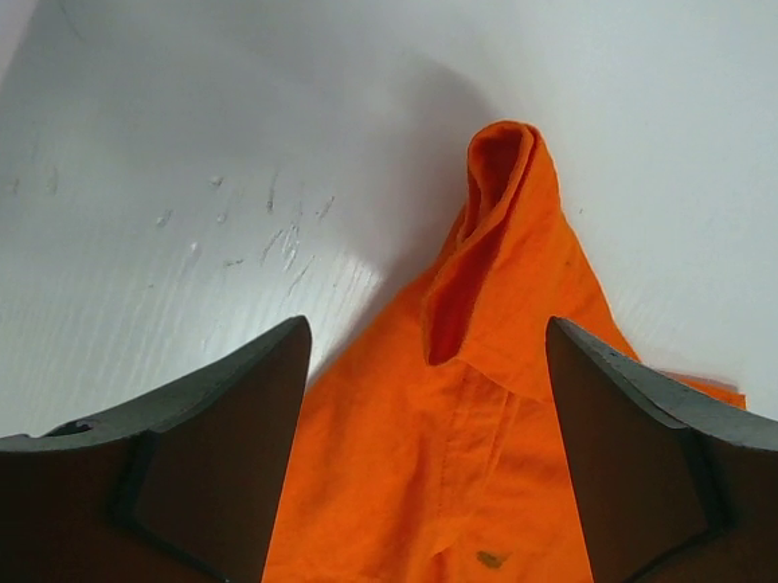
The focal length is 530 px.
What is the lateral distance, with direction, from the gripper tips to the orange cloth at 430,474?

right 0.001 metres

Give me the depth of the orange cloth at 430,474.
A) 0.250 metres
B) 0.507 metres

A) 0.250 metres

